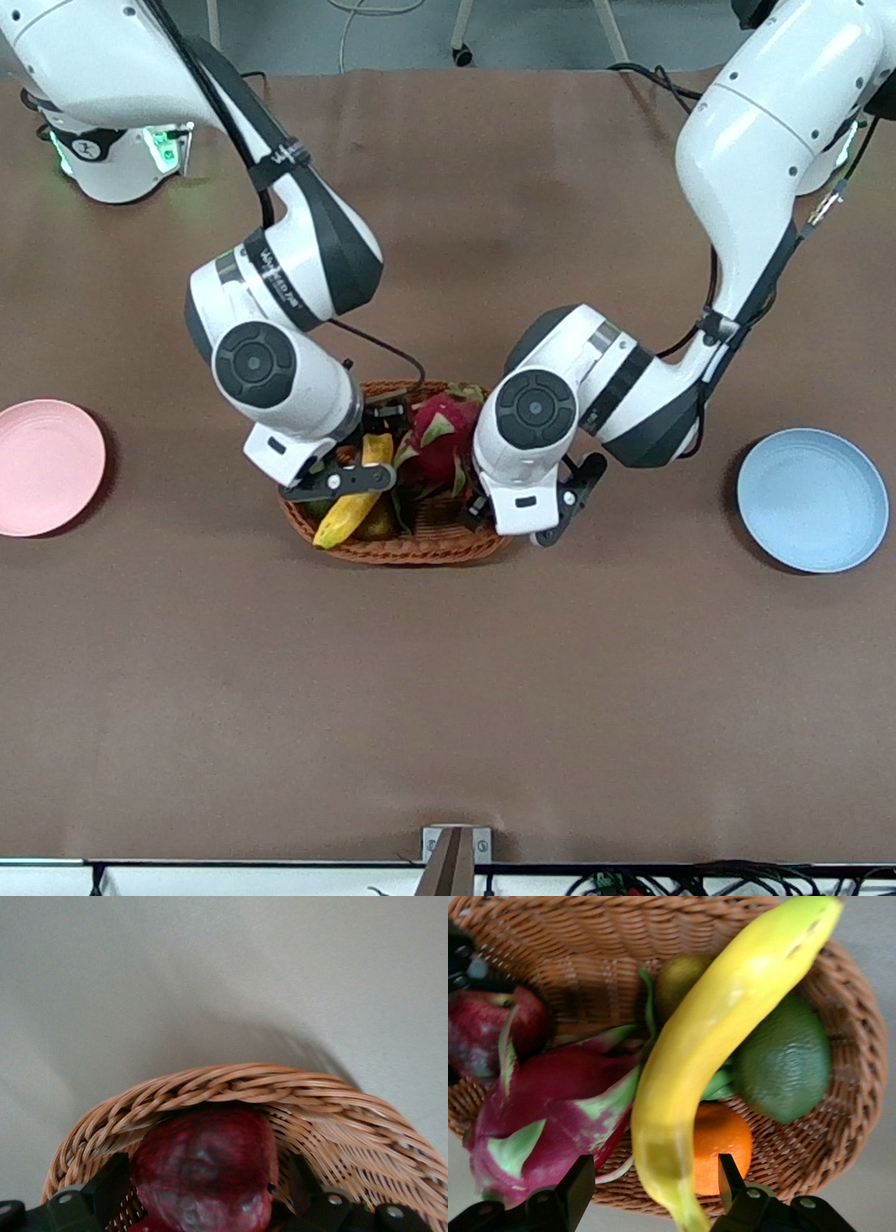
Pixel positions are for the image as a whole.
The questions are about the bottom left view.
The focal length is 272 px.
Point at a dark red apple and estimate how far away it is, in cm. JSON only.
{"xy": [203, 1172], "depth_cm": 12.4}
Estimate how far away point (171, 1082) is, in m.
0.124
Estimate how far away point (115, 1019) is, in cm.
18.7
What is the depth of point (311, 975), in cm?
16.9
